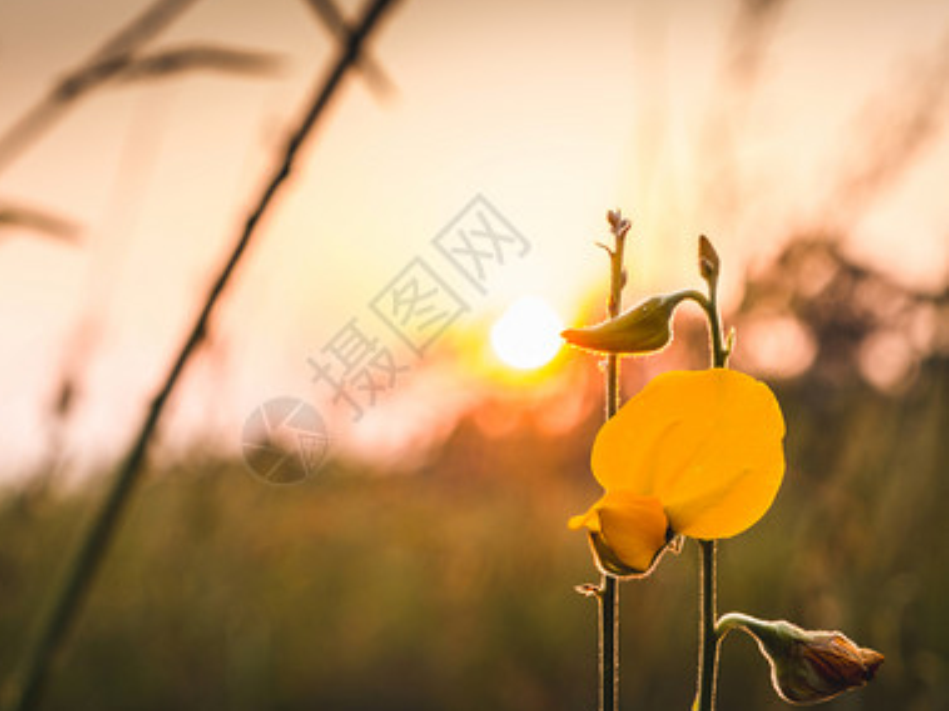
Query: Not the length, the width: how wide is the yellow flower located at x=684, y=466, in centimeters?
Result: 3.0 cm.
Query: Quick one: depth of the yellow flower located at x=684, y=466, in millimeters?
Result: 190 mm.
